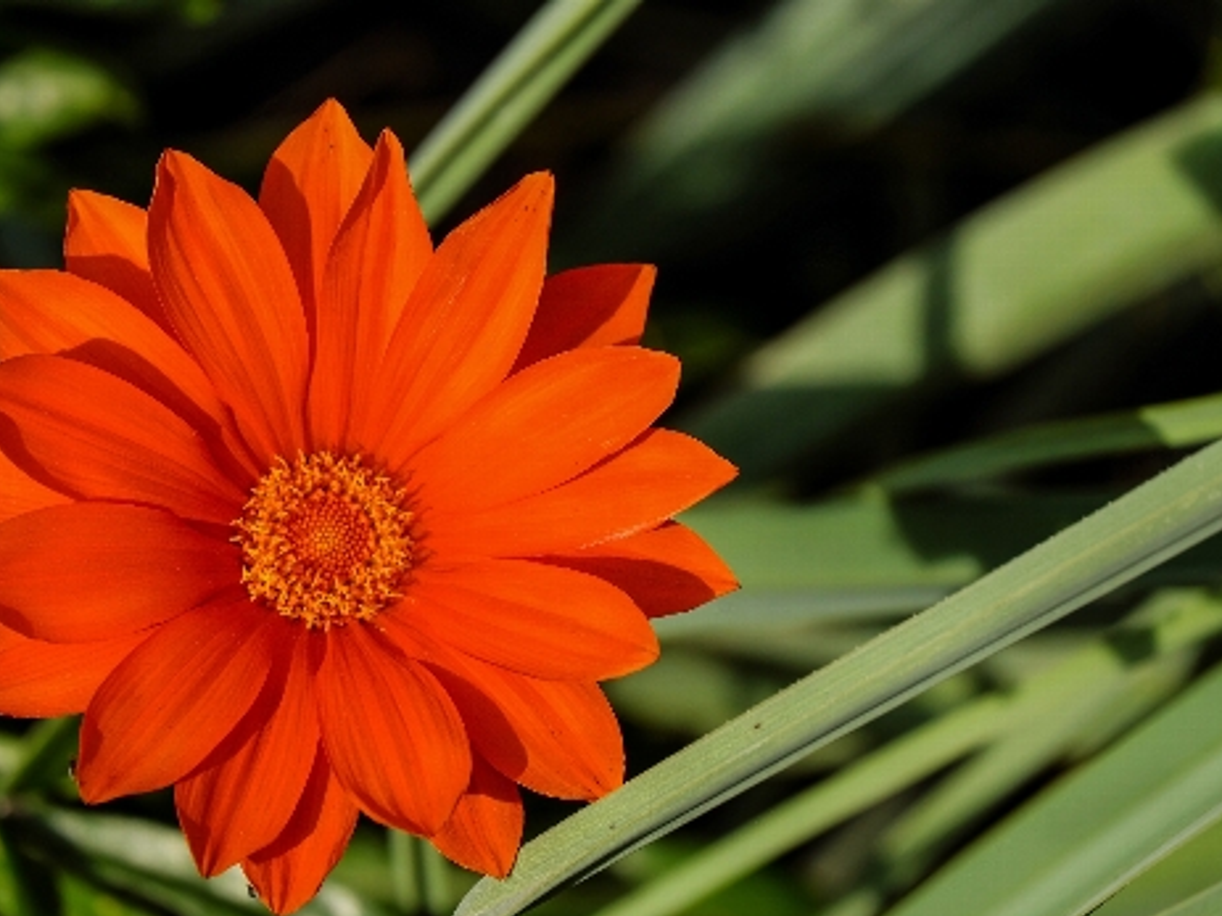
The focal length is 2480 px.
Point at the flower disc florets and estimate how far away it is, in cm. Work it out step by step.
Pixel: (325, 539)
Endpoints: (238, 539), (410, 539)
Size in pixels = 410 - 238 = 172 px
True size ≈ 1.8 cm
Depth = focal length * true size / size in pixels = 2480 * 1.8 / 172 = 26.0 cm
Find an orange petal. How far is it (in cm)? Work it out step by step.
Pixel: (365, 291)
Endpoints: (323, 447), (399, 143)
Size in pixels = sqrt((399 - 323)^2 + (447 - 143)^2) = 313 px
True size ≈ 3.1 cm
Depth = focal length * true size / size in pixels = 2480 * 3.1 / 313 = 24.6 cm
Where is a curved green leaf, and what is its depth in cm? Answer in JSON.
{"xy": [1091, 436], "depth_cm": 27.4}
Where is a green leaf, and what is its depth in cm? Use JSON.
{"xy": [761, 846], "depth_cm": 28.1}
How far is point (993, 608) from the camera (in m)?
0.223
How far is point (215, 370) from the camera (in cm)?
24.9
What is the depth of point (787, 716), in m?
0.223
